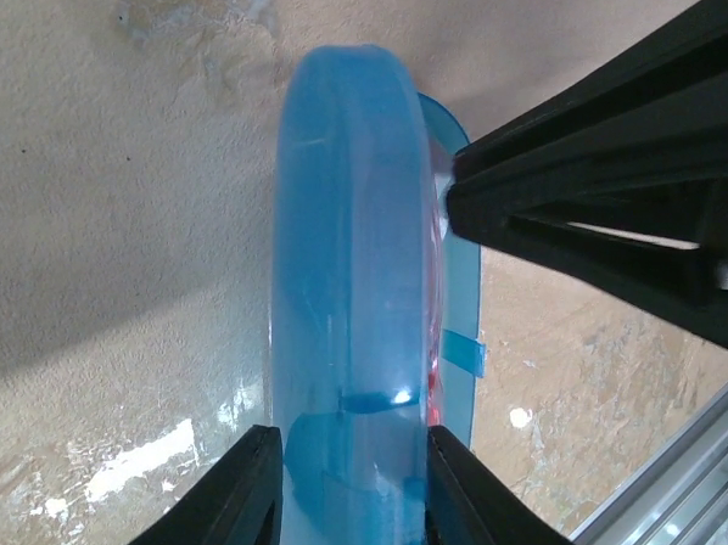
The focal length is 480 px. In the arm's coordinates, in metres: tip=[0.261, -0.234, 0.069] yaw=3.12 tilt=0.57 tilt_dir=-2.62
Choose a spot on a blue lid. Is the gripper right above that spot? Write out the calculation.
Blue lid: at (356, 196)
Where the gripper would land: (349, 450)
Gap right in the picture ~ 0.000 m
Gap up in the picture ~ 0.050 m
Picture right, in the arm's axes = (cos(yaw), sin(yaw)) = (cos(3.12), sin(3.12)) = (-1.000, 0.022)
Picture up, in the arm's axes = (-sin(yaw), cos(yaw)) = (-0.022, -1.000)
Move = gap right * picture right + gap up * picture up = 0.000 * (-1.000, 0.022) + 0.050 * (-0.022, -1.000) = (-0.001, -0.050) m
Target = tip + move = (0.261, -0.234) + (-0.001, -0.050) = (0.260, -0.284) m
Distance to move = sqrt((-0.001)**2 + (-0.050)**2) = 0.050 m
Lined up (within 0.02 m)? 0.050 >= 0.02, so no
